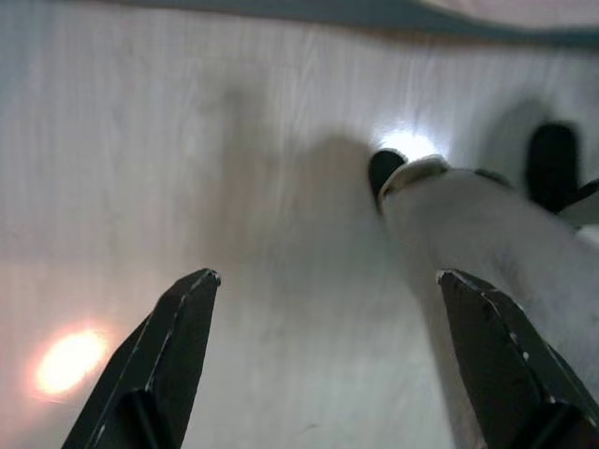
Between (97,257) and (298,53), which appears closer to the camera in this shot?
(298,53)

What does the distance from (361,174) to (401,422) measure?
0.494 meters

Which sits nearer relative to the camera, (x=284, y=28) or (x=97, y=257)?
(x=284, y=28)

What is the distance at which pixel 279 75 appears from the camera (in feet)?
1.875

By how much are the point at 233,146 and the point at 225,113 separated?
0.052 m

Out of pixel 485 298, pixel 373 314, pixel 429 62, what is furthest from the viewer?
pixel 373 314

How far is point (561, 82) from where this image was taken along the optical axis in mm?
550

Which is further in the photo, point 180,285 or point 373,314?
point 373,314

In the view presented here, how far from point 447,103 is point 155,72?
44.8cm

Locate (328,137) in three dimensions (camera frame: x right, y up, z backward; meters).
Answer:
(0.041, 0.134, -0.595)

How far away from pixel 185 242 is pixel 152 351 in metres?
0.615

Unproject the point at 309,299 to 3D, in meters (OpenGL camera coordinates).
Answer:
(0.012, -0.136, -0.684)

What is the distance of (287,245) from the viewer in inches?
25.75

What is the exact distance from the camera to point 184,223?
65.4 centimetres

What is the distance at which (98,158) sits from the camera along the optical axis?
644 mm

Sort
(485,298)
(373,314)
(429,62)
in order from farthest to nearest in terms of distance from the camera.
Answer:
(373,314)
(429,62)
(485,298)

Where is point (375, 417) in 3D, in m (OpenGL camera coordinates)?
(0.143, -0.380, -0.744)

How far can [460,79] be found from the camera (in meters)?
0.554

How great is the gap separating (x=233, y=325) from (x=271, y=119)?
373 mm

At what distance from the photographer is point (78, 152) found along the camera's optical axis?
0.644 metres

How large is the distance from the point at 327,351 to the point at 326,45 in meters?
0.521

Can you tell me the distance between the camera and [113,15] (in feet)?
1.891

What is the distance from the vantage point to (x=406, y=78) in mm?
561
